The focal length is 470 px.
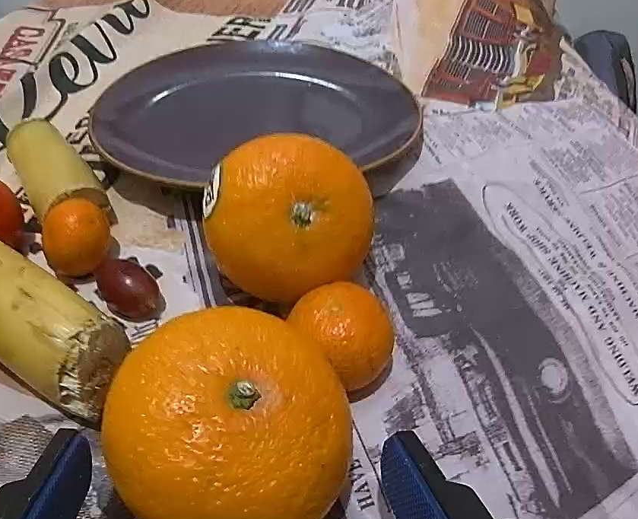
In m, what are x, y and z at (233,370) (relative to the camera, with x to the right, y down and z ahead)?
(-0.019, 0.025, 0.105)

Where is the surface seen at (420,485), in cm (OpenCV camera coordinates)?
(2.2, 4.4, 8.5)

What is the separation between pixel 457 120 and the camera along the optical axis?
0.28 metres

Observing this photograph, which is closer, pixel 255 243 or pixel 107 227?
pixel 255 243

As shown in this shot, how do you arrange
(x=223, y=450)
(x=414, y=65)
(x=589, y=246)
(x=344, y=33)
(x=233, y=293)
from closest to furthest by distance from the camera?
(x=223, y=450) → (x=233, y=293) → (x=589, y=246) → (x=414, y=65) → (x=344, y=33)

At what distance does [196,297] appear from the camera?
0.18 m

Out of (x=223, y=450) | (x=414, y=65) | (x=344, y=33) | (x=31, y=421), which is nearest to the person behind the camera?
(x=223, y=450)

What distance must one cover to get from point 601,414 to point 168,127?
26.4cm

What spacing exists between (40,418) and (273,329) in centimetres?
9.1

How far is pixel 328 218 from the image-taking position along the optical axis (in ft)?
0.52

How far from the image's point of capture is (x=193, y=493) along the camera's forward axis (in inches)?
3.53

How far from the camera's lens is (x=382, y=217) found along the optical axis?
0.22m

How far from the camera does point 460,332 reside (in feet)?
0.57

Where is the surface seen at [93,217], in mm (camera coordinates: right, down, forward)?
(-94, -20, 183)

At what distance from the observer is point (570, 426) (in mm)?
146

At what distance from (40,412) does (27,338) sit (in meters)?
0.03

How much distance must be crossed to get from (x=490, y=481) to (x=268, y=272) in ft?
0.34

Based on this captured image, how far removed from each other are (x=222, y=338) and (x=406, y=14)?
400 millimetres

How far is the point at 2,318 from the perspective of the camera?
0.13 metres

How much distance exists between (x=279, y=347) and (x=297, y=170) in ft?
0.22

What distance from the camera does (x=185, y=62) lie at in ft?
1.01

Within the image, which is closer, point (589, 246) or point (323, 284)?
point (323, 284)

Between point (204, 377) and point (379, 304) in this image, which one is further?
point (379, 304)
